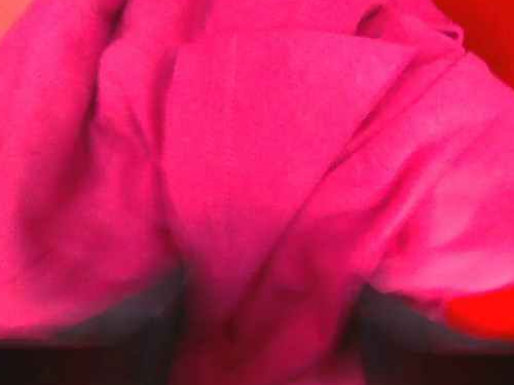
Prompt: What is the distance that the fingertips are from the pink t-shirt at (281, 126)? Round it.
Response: 0.07 meters

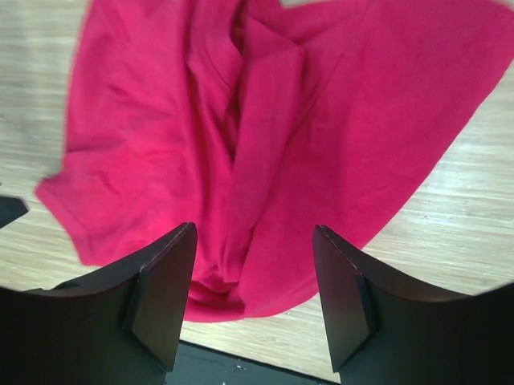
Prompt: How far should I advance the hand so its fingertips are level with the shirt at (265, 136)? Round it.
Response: 0.07 meters

